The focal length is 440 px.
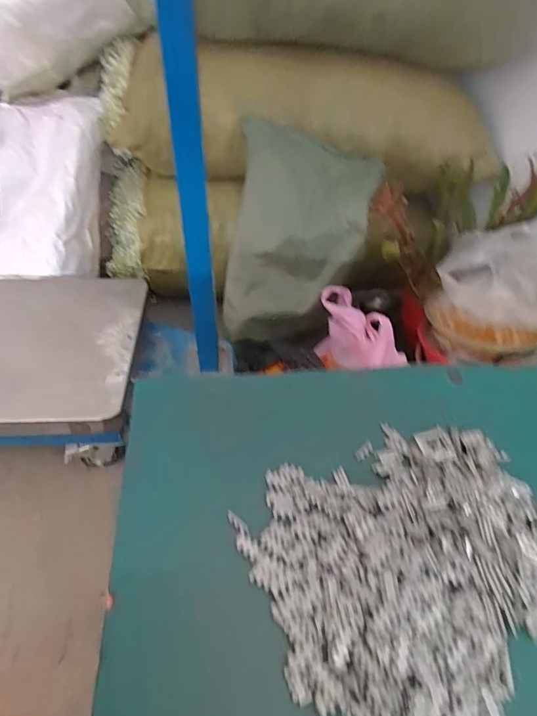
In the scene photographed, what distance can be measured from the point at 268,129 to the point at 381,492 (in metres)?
1.016

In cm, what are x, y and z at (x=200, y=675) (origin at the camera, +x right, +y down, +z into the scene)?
(-4.4, 20.8, 28.9)

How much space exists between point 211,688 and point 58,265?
1353mm

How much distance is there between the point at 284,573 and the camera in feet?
1.073

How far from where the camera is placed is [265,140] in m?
1.119

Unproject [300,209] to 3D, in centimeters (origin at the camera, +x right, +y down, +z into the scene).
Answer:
(7.9, -36.1, 107.6)

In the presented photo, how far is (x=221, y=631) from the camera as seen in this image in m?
0.306

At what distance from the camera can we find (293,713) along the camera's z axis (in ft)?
0.898

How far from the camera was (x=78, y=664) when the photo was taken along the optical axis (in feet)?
2.797

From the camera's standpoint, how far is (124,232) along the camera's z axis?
4.797 ft

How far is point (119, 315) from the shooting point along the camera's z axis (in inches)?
45.28

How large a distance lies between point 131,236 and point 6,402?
27.40 inches

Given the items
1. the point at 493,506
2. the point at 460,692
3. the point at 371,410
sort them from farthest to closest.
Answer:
the point at 371,410, the point at 493,506, the point at 460,692

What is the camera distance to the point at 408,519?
35.2cm

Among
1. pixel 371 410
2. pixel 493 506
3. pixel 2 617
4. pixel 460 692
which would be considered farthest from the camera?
pixel 2 617

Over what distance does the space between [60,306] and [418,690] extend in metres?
1.180

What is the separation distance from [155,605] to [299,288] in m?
0.919

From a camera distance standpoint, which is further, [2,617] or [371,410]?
[2,617]

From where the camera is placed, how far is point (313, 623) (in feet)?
1.002

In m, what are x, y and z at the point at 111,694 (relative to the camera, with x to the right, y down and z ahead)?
(-0.098, 0.211, 0.277)

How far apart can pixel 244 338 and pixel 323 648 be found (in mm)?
972

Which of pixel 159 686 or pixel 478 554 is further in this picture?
pixel 478 554

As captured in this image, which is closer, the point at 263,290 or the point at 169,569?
the point at 169,569
